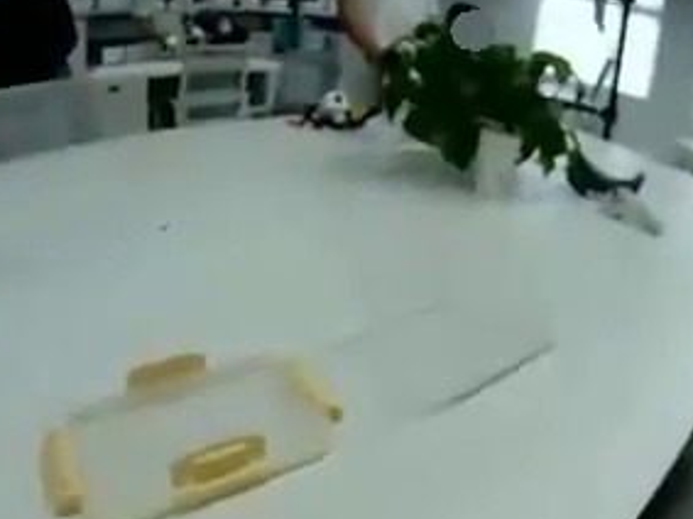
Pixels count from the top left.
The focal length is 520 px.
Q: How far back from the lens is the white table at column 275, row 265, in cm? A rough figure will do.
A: 56 cm.
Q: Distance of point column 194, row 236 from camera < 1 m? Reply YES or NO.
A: YES.
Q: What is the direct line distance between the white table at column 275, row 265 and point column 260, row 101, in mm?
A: 2748 mm.
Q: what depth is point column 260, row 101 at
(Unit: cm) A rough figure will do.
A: 309 cm.
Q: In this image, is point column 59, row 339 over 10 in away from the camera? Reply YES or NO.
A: YES.
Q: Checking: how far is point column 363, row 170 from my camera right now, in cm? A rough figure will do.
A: 95 cm.
